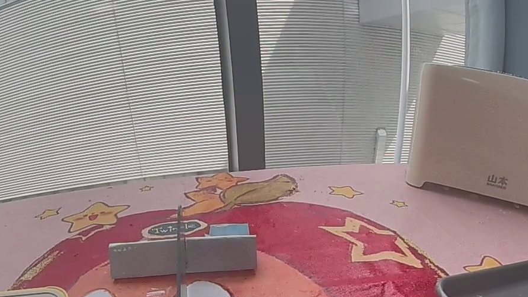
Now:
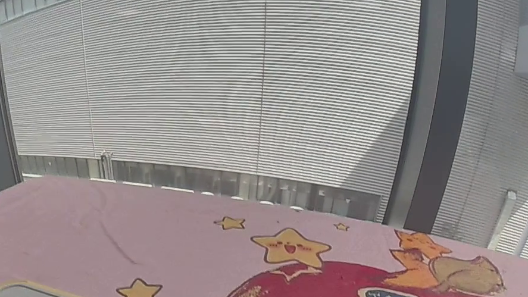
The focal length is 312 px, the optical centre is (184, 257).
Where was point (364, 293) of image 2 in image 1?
[147, 230]
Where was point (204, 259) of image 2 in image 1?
[19, 246]
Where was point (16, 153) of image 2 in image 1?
out of view
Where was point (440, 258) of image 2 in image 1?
[235, 186]
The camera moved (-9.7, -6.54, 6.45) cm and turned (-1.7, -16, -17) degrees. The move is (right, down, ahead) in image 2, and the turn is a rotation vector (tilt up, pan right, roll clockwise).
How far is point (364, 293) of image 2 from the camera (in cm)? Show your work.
Match in image 1: (147, 230)
Lens distortion: too large to triangulate
Estimated depth ≈ 25.1 cm
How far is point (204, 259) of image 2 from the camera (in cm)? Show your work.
Match in image 1: (19, 246)
Lens distortion: too large to triangulate
Estimated depth ≈ 30.0 cm
